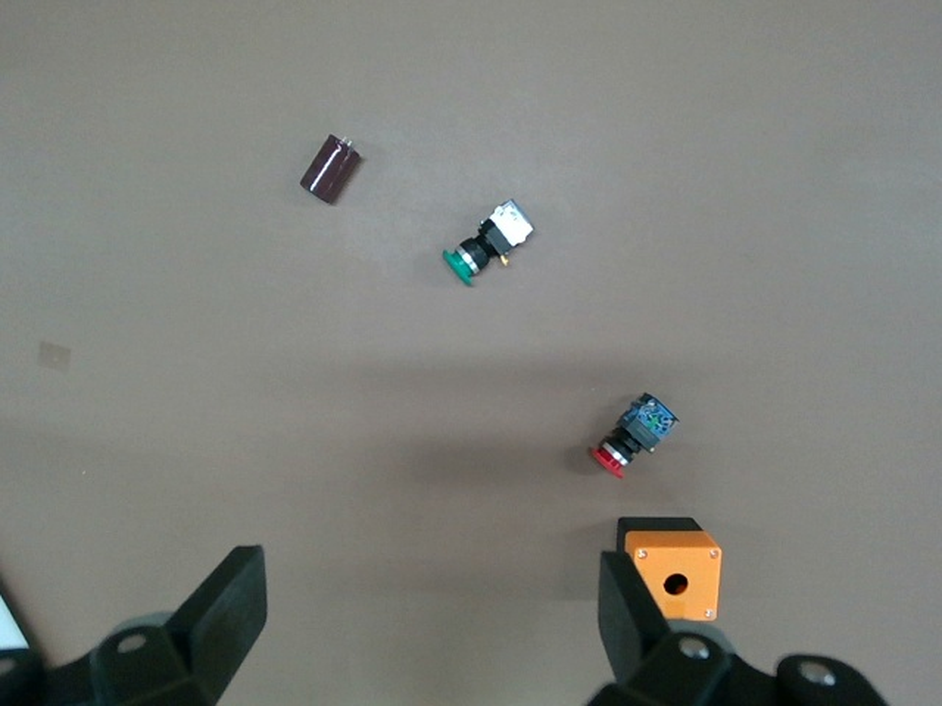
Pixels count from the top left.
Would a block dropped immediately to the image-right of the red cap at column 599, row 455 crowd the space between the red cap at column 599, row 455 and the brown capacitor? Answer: No
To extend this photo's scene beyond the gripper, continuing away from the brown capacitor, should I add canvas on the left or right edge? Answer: Right
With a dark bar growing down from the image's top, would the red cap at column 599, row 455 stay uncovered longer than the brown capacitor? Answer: Yes
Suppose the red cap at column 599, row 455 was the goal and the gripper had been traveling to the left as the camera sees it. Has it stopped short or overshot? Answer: Overshot
